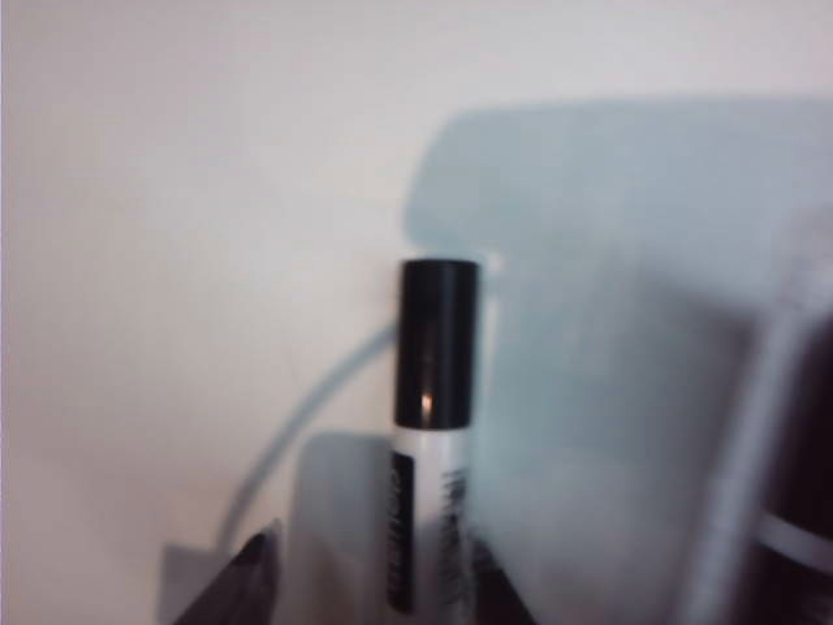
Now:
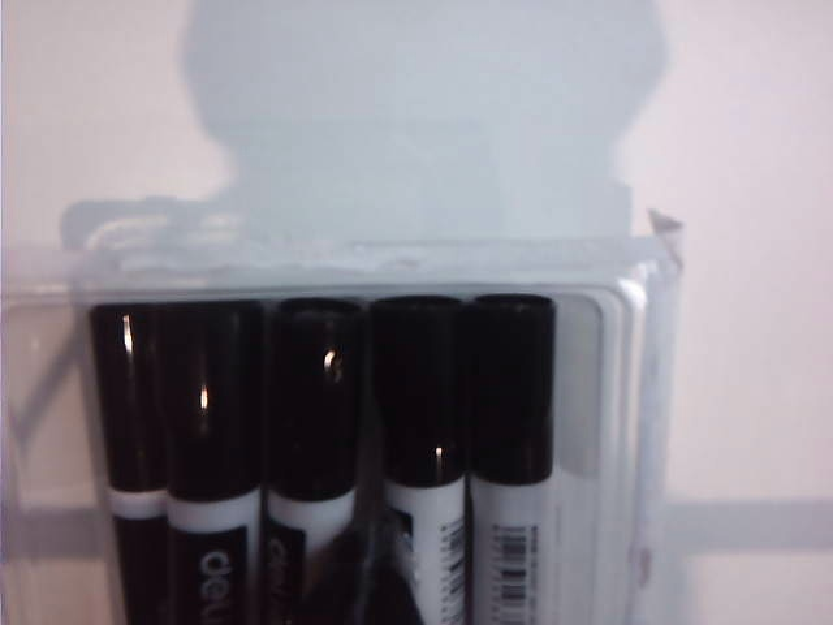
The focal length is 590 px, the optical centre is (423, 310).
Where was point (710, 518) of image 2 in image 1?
out of view
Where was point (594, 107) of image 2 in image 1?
out of view
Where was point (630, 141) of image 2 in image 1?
out of view
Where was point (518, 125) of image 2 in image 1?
out of view
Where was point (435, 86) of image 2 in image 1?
out of view
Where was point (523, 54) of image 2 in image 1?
out of view
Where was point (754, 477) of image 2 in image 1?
out of view
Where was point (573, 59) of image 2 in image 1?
out of view
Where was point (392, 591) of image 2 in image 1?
on the gripper
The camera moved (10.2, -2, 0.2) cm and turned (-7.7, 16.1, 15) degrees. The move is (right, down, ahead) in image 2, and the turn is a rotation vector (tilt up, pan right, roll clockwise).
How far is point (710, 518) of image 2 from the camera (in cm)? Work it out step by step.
Match in image 1: out of view, so can't triangulate
Estimated depth ≈ 12.7 cm
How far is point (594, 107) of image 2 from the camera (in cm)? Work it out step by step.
Match in image 1: out of view, so can't triangulate
Estimated depth ≈ 11.1 cm
